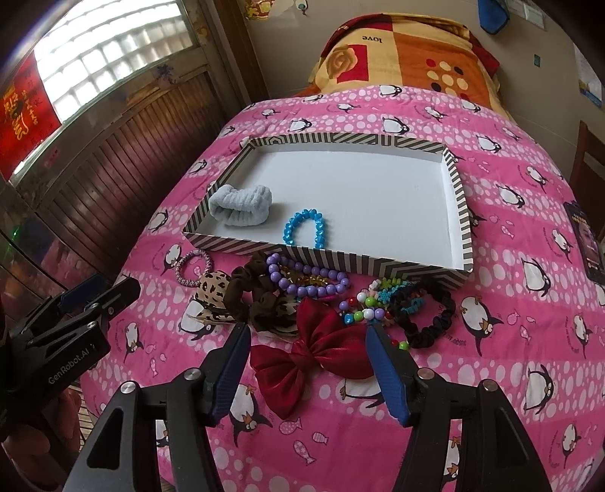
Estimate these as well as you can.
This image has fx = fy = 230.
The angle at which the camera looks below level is 52 deg.
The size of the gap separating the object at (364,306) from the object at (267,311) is 41 millimetres.
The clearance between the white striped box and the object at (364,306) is 17 millimetres.
